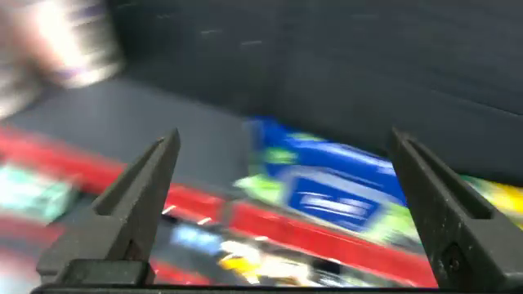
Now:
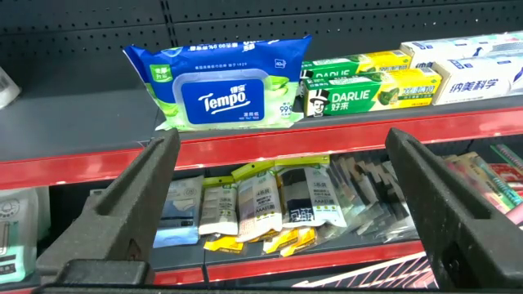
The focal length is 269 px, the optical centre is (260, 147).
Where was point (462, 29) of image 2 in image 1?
out of view
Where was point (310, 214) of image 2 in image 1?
[335, 275]
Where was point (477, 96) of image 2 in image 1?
out of view
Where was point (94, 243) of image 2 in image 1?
on the gripper
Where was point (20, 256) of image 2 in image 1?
[54, 201]
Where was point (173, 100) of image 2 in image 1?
[275, 177]
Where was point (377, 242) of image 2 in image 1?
out of view
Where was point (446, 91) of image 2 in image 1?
out of view
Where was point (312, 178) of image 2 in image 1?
hidden
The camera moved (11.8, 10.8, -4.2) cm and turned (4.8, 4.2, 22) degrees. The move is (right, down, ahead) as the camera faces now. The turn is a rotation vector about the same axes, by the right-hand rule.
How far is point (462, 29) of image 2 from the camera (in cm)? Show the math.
Match in image 1: out of view, so can't triangulate
Depth by eye ≈ 63.4 cm
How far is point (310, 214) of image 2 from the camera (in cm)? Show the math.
Match in image 1: (335, 275)
Lens distortion: small
Corrected for the turn = (335, 275) rotated by (-4.8, -4.2, -22) degrees = (364, 265)
Parallax in x = 364 - 310 = 54 px
Pixels from centre = 364 - 260 = 104 px
Depth = (focal length * move right - pixels from centre * move ahead) / parallax = (269 * 11.8 - 104 * (-4.2)) / 54 = (3174.2 - (-436.8)) / 54 = 3611 / 54 = 66.9 cm
